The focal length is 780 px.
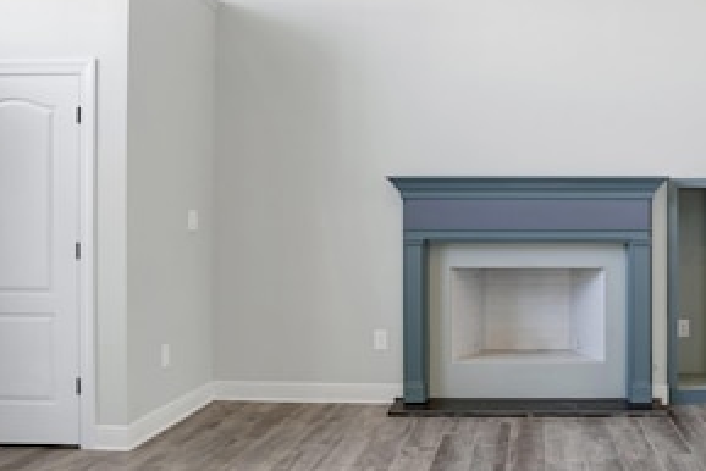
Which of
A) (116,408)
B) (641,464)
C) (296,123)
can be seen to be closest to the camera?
(641,464)

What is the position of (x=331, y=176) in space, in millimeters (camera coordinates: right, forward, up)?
(-117, 5405, 401)

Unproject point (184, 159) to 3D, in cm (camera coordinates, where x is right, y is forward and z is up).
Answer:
(-100, 516, 48)

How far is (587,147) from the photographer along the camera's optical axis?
16.5 feet

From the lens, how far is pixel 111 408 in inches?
179

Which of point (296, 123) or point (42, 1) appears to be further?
point (296, 123)

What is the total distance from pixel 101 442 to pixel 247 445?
2.47ft

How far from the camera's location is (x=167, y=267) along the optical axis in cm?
497

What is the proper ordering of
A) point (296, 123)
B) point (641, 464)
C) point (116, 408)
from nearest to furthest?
point (641, 464) < point (116, 408) < point (296, 123)

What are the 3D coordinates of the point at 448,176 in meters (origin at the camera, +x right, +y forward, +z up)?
(0.62, 4.97, 0.38)

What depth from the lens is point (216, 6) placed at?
5.50m

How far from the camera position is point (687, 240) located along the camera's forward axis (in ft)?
16.9

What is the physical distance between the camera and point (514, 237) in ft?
16.2

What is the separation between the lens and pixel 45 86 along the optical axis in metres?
4.58

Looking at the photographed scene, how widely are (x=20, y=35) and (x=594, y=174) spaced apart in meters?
3.43

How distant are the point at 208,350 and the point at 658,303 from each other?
302 centimetres

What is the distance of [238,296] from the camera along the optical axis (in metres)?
5.57

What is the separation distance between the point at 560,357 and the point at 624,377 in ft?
1.44

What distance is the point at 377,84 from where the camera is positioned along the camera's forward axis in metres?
5.32

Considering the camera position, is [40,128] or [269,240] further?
[269,240]

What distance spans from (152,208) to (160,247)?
0.79 ft

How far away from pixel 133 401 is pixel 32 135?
5.01 feet

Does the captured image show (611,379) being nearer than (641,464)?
No
